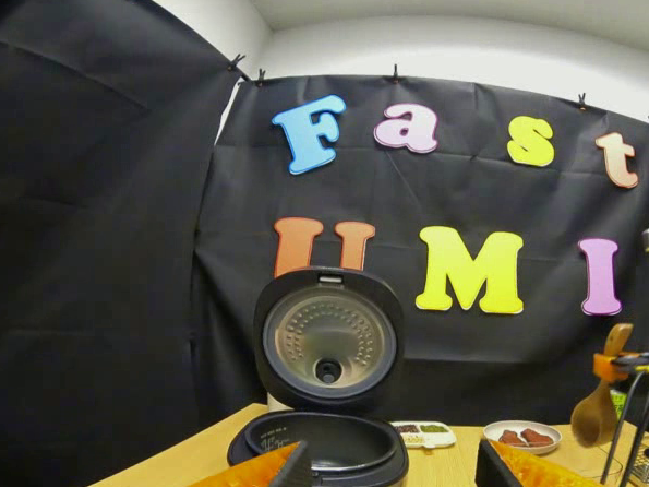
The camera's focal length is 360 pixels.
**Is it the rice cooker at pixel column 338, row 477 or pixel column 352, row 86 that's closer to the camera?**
rice cooker at pixel column 338, row 477

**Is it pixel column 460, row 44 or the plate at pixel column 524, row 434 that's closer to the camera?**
plate at pixel column 524, row 434

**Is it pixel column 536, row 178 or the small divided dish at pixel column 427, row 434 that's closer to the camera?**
small divided dish at pixel column 427, row 434

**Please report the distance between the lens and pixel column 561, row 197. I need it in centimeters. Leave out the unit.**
93

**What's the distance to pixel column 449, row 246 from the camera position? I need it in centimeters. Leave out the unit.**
102

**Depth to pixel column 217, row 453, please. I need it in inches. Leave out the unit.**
21

